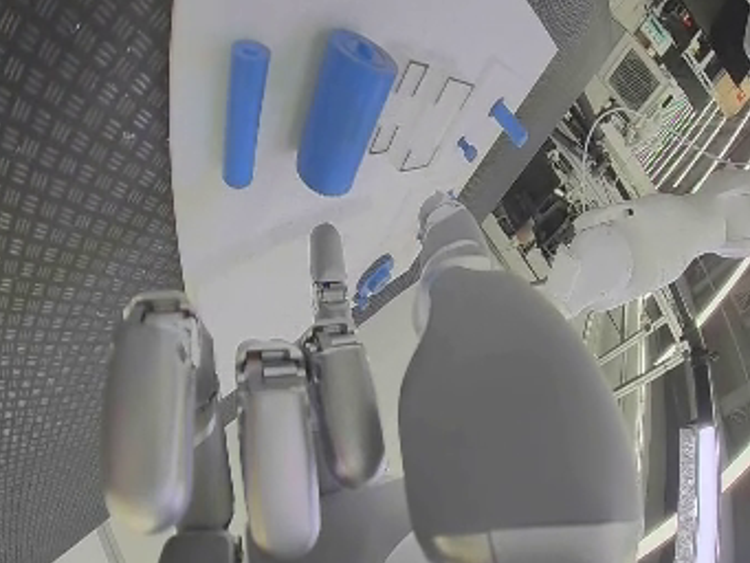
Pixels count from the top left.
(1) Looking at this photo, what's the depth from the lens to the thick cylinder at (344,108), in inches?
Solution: It's 4.3 in away.
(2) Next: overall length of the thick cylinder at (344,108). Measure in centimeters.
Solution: It comes to about 6.0 cm.
